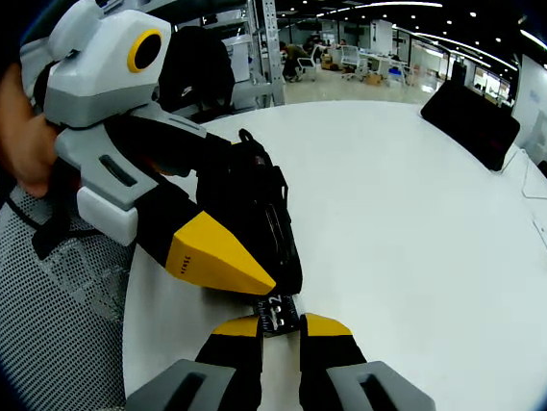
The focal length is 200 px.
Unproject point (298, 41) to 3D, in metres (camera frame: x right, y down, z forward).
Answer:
(0.544, -3.922, 3.683)

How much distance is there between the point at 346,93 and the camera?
2573 mm

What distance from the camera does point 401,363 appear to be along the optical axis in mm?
81

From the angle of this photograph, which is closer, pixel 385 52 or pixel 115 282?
pixel 115 282

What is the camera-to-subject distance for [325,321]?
0.090m

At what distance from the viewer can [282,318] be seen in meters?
0.109

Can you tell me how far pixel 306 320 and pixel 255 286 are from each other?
33mm

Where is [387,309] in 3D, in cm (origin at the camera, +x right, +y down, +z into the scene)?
(7.8, 7.1, 11.0)

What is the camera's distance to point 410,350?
85 millimetres

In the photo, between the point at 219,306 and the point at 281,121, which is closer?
the point at 219,306

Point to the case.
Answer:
[260,201]

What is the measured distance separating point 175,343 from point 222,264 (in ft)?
0.295

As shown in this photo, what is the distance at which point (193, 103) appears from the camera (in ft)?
2.955

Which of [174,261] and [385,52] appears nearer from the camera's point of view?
[174,261]

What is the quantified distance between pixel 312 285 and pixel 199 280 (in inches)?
3.23

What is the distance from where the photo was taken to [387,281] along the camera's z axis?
0.125 m

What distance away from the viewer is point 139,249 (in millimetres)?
172

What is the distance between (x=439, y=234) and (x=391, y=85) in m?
4.304

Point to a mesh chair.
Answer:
(59,287)
